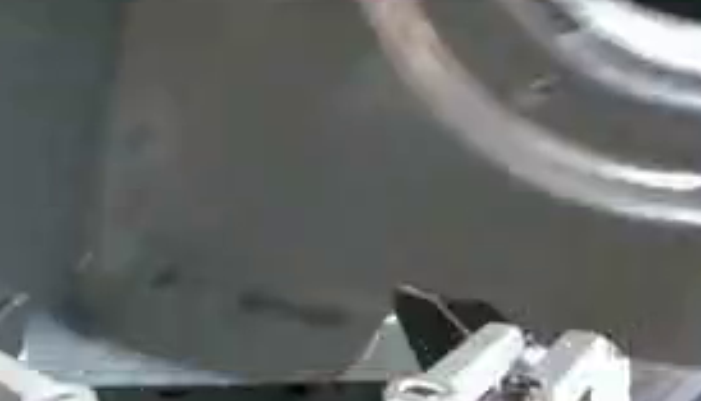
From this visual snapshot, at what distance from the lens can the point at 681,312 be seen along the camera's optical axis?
70.1 cm

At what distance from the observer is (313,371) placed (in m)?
0.706

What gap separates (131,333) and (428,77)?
0.333 metres

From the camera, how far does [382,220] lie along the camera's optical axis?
0.589 meters

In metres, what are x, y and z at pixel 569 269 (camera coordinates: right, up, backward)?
(0.148, -0.047, -0.645)

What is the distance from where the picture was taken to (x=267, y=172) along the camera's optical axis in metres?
0.554

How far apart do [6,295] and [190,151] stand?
272mm

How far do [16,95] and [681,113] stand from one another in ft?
2.157

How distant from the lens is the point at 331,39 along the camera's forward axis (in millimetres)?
489

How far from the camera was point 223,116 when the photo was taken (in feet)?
1.713

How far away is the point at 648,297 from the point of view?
68.0 centimetres

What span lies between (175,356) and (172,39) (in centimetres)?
30.9

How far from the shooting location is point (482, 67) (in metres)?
0.508

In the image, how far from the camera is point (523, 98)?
52.7cm

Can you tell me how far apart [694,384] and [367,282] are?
30.5 cm

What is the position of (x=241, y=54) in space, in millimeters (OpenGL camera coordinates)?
(-65, 86, -491)

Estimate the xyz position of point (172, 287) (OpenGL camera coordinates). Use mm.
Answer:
(-136, -66, -635)

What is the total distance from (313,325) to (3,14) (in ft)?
1.983
